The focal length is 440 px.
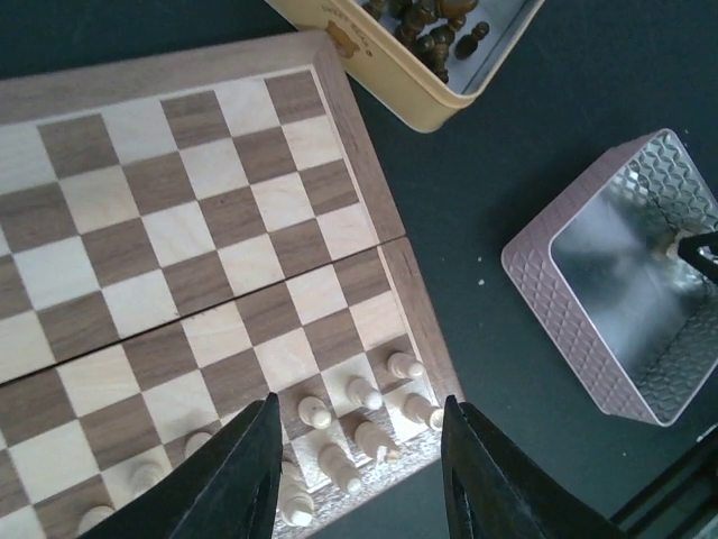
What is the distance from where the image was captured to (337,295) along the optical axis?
0.267 meters

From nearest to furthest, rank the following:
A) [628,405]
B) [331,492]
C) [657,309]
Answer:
1. [331,492]
2. [628,405]
3. [657,309]

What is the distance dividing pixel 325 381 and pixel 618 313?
0.266m

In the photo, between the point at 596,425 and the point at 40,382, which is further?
the point at 596,425

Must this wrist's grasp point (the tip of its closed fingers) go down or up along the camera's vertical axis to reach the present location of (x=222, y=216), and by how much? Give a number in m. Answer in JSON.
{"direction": "up", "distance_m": 0.065}

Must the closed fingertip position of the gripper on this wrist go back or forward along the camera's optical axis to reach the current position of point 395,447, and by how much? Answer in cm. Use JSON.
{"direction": "forward", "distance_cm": 14.1}

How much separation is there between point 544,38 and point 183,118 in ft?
1.014

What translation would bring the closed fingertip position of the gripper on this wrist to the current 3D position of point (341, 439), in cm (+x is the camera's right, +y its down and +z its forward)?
(-1.2, 6.7, 16.7)

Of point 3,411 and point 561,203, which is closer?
point 3,411

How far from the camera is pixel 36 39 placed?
0.247m

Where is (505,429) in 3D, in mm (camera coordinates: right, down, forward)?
(109, 118, 330)

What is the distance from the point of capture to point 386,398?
0.901 feet

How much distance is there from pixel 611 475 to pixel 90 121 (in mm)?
449

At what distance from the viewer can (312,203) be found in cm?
26.7

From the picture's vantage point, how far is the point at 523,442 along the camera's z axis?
0.334 meters

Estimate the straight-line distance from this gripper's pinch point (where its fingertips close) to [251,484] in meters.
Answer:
0.029

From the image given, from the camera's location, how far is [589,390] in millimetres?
348

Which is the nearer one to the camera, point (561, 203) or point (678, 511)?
point (561, 203)

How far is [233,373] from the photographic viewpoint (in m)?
0.244

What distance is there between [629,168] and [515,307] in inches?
6.90

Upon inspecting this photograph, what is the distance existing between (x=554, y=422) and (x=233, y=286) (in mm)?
269

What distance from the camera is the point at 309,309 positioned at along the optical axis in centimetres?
26.1

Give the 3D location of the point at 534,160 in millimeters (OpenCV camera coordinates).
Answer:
(143, -92, 360)

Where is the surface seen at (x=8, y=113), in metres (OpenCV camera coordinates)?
(-0.177, -0.080, 0.219)

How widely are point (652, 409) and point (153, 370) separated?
0.356 meters

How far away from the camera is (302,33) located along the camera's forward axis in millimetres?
275

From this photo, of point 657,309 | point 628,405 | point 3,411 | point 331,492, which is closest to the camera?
point 3,411
